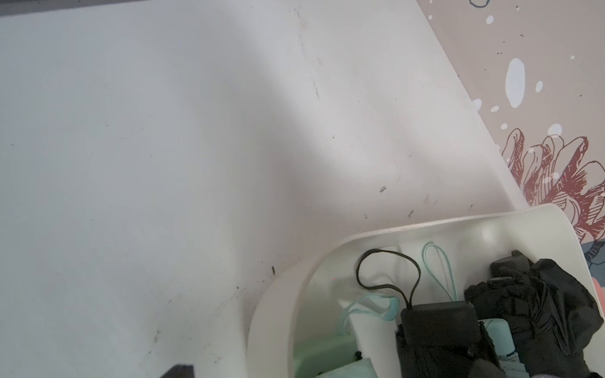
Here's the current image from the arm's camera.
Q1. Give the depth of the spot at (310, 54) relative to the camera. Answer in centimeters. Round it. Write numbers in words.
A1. Twenty-eight centimetres

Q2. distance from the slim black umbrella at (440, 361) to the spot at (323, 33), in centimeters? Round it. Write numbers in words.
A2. Thirty centimetres

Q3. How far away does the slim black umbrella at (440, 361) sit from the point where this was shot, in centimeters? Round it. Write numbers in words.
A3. Nineteen centimetres

